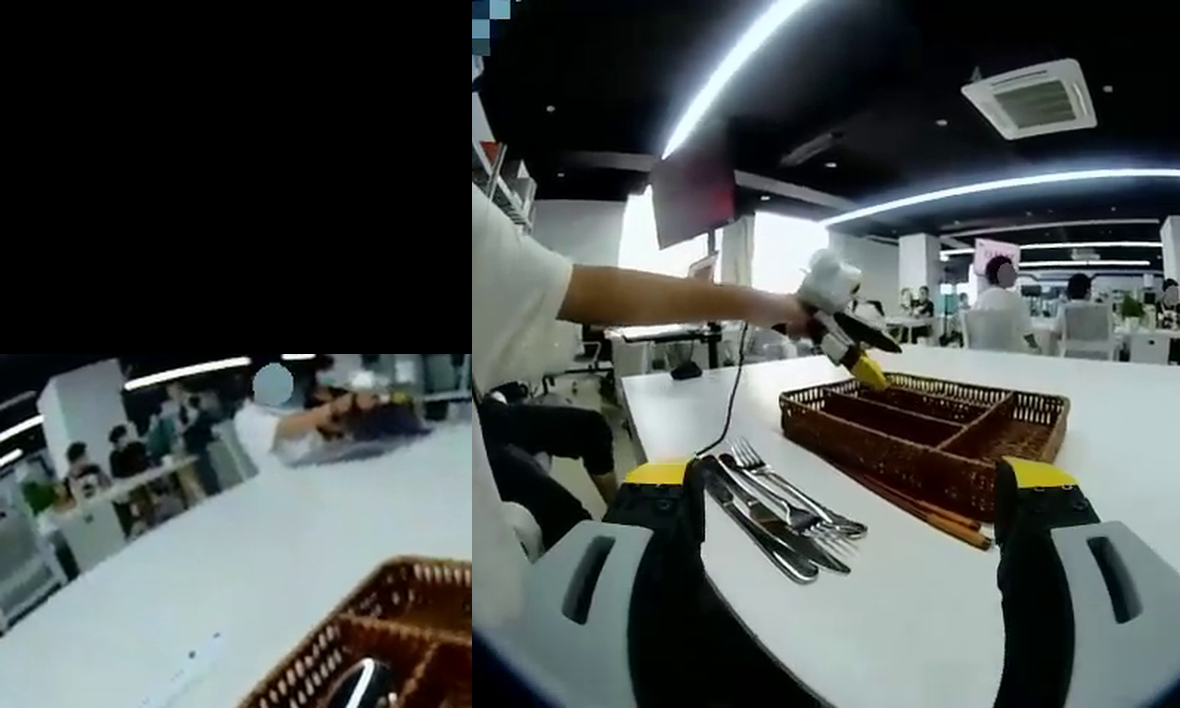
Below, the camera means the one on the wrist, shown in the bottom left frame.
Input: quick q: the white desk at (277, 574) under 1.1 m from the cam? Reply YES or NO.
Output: YES
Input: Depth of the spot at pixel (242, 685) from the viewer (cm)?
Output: around 29.9 cm
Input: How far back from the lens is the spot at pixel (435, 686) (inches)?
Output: around 7.7 in
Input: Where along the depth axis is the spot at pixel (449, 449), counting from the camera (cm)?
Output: around 92.4 cm
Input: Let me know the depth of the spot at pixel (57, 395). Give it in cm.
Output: around 353.8 cm
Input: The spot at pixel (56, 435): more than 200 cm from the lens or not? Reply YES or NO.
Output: YES
